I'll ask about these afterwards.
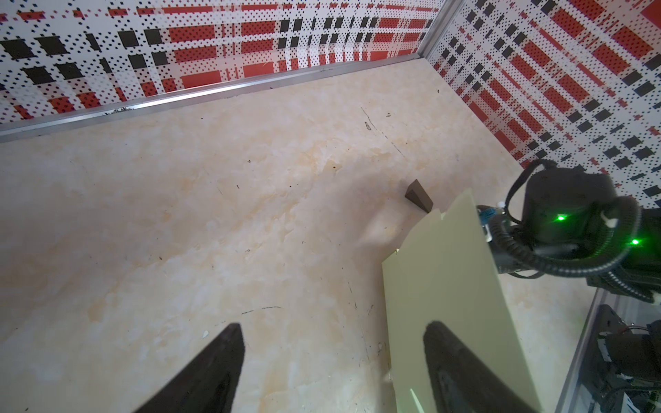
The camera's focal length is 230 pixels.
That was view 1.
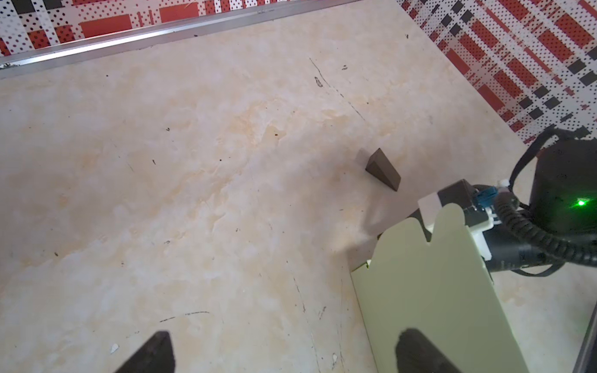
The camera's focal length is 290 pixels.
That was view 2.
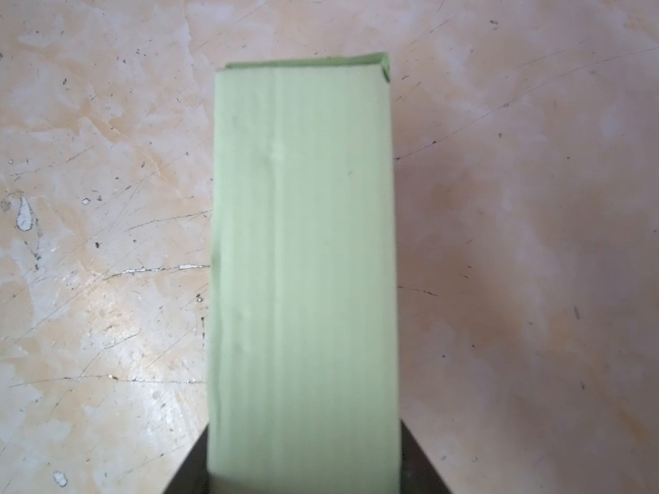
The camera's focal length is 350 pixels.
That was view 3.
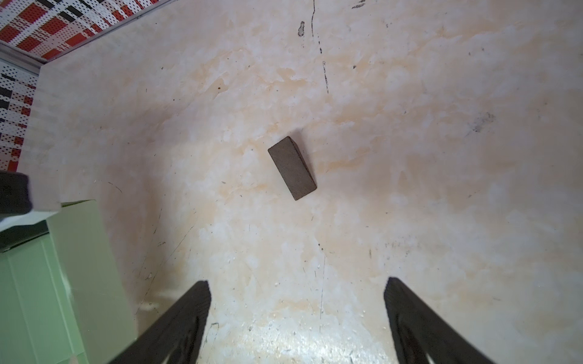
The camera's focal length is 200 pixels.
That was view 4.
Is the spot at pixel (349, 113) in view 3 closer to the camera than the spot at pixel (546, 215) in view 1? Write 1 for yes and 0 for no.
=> 1
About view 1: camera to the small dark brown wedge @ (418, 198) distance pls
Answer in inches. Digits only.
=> 17.4
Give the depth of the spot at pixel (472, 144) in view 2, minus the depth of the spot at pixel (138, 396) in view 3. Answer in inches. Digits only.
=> 16.3
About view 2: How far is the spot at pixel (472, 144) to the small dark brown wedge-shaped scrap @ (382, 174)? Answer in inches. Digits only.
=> 10.1
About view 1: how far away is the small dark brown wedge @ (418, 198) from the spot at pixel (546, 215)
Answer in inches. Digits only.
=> 8.3
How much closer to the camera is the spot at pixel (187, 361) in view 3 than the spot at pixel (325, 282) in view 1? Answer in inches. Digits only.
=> 6.4
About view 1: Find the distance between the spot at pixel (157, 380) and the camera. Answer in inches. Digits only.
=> 9.5
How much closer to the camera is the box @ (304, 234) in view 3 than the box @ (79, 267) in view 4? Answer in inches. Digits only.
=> 4.9
